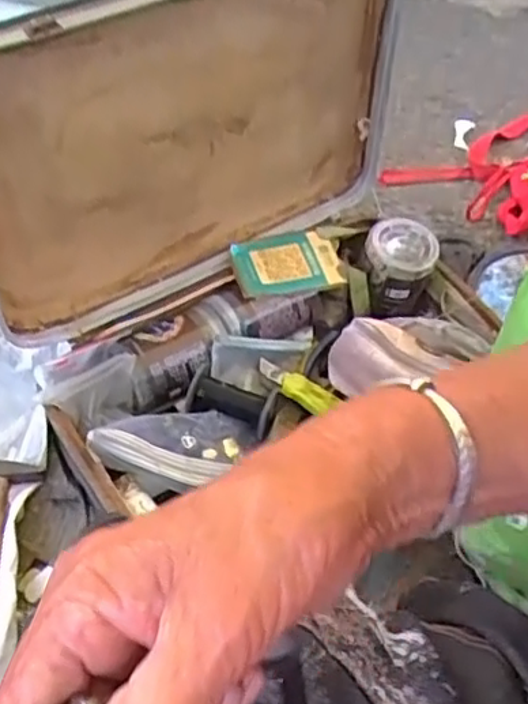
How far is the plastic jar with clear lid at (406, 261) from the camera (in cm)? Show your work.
Edge pixels: (400, 217), (400, 316)
True size ≈ 11.7 cm
Apparent size = 316 - 217 = 99 px
Focal length ≈ 770 px
Distance from the camera = focal length × true size / apparent size = 770 × 11.7 / 99 = 91.0 cm
